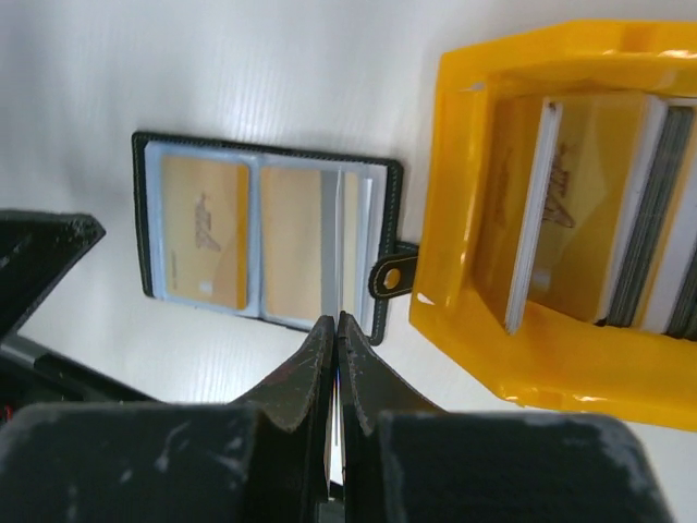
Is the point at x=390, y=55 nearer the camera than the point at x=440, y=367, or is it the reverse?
The point at x=390, y=55, I think.

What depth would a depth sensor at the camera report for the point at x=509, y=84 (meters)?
0.152 m from the camera.

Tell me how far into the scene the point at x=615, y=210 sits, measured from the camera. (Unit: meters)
I'd estimate 0.159 m.

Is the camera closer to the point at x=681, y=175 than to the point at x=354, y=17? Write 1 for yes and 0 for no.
1

